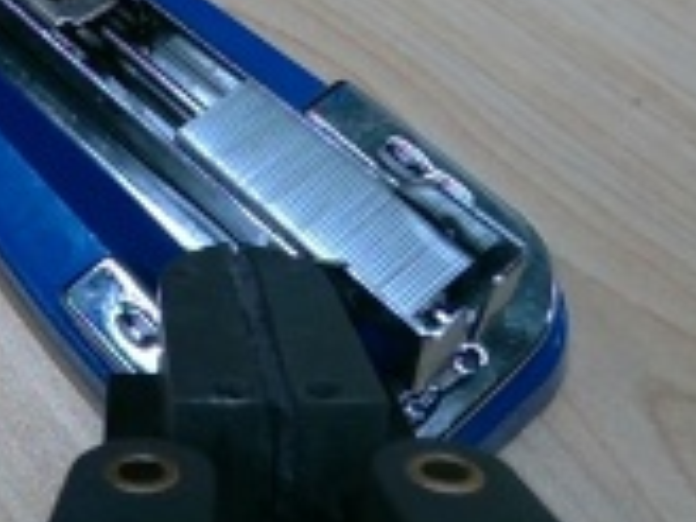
Seen from the camera, the spot at 384,197 lies further off than the spot at 358,375 by about 0.039m.
Between the spot at 103,159 and the spot at 575,222, the one lying at greater depth is the spot at 575,222.
distance from the spot at 659,10 to the spot at 358,375 is roughly 0.119m
distance from the spot at 575,222 to the spot at 269,171 is roughly 0.054m
